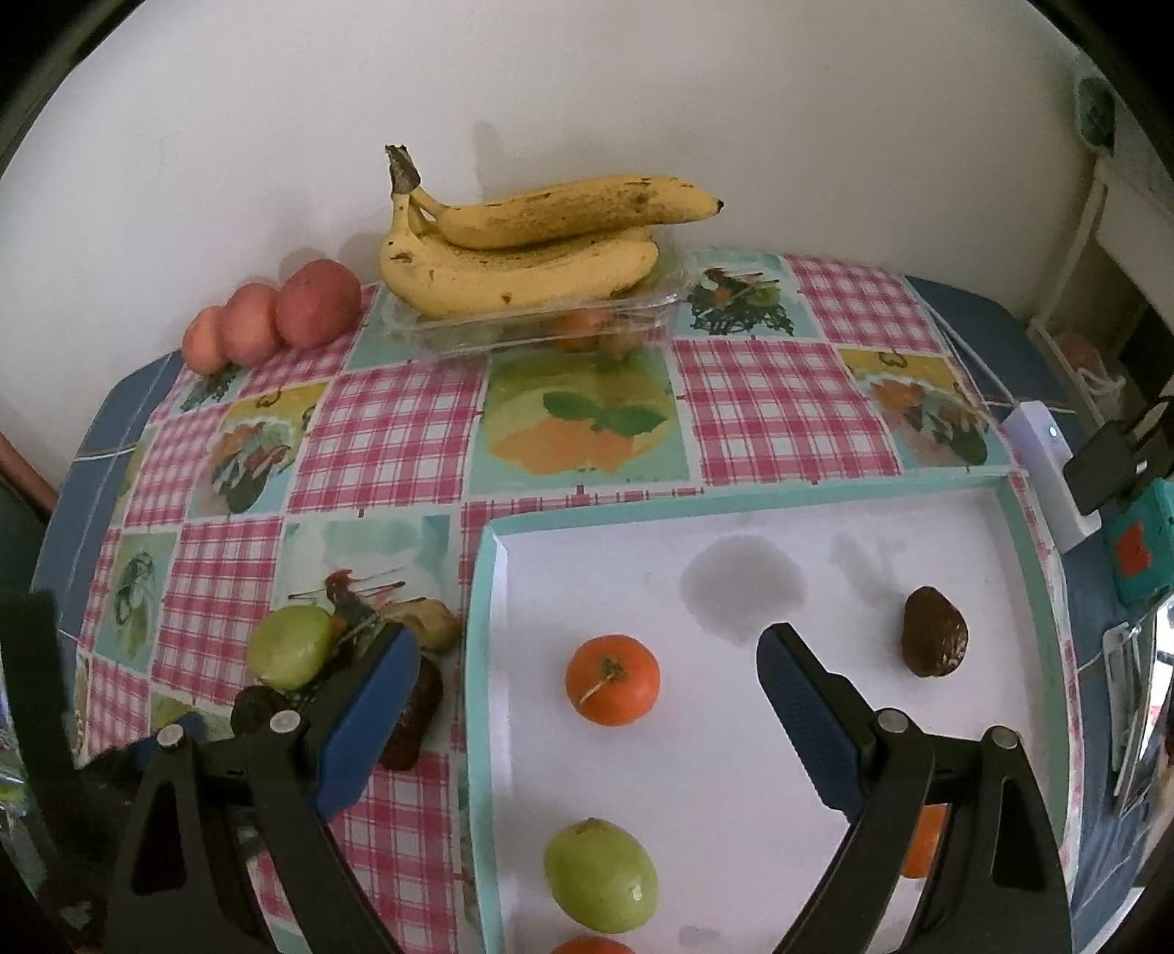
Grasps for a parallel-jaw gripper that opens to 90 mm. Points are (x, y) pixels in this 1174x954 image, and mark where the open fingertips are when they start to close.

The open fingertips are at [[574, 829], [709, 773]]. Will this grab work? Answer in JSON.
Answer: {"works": false, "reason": "misses"}

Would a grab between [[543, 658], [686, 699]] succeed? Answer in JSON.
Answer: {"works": true}

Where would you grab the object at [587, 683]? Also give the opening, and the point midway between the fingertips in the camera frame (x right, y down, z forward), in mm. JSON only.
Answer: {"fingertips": [[546, 707], [680, 660]], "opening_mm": 58, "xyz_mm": [12, 73, 172]}

